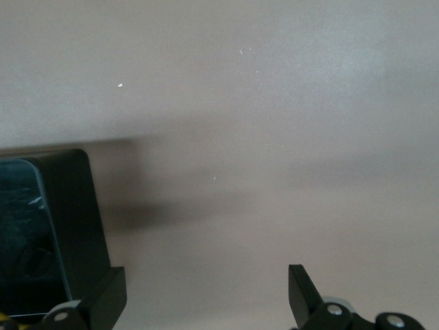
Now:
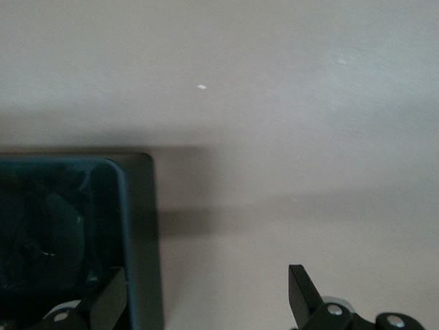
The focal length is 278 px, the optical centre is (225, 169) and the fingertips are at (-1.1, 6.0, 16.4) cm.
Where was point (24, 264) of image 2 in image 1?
out of view
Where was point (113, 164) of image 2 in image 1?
[29, 163]
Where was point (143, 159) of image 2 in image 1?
[76, 155]
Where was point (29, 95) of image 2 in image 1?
out of view
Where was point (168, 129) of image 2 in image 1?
[97, 125]
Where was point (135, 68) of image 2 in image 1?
[58, 73]
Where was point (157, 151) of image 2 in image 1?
[89, 146]
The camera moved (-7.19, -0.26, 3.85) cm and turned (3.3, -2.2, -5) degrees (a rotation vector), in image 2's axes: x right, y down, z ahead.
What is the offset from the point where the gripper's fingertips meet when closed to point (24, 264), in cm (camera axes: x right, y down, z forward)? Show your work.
Same point in image 1: out of view, so can't triangulate
Estimated depth ≈ 30.3 cm
Right of the camera ≈ -22.2 cm
Down from the camera ≈ 10.4 cm
From the fingertips = (right, down, depth) - fingertips = (-22.2, 10.4, 30.3) - (-1.1, 6.0, 16.4) = (-21.1, 4.4, 13.9) cm
If I closed now, would that point be between the fingertips? no
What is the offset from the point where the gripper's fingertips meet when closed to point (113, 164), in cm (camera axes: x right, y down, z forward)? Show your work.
Same point in image 1: (29, 163)
Lens distortion: small
Without the rotation = (29, 163) rotated by (-3.3, 2.2, 5) degrees = (45, 163)
Shift in x = 45 - 113 = -68 px
Pixels from centre = 45 - 225 = -180 px
Depth = (focal length × move right - pixels from centre × move ahead) / shift = (278 × (-7.19) - (-180) × 3.85) / (-68) = (-1998.82 - (-693)) / (-68) = -1305.82 / (-68) = 19.2 cm
Right of the camera = (x - centre x) × depth / focal length = (113 - 225) × 19.2 / 278 = -7.7 cm
Down from the camera = (y - centre y) × depth / focal length = (164 - 169) × 19.2 / 278 = -0.3 cm
From the fingertips = (right, down, depth) - fingertips = (-7.7, -0.3, 19.2) - (-1.1, 6.0, 16.4) = (-6.6, -6.3, 2.8) cm
If I closed now, would that point be between the fingertips? no
